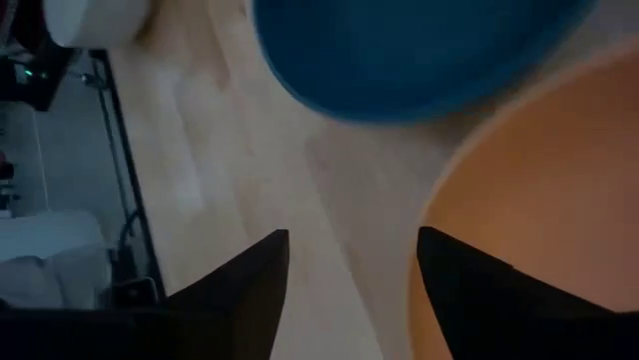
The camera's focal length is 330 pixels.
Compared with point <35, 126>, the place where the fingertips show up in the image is lower.
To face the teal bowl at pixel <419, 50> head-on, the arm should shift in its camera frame up.
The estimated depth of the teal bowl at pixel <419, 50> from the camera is 18.5 cm.
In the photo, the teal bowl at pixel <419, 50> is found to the right of the gripper.
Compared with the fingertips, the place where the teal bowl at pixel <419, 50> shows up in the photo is higher.
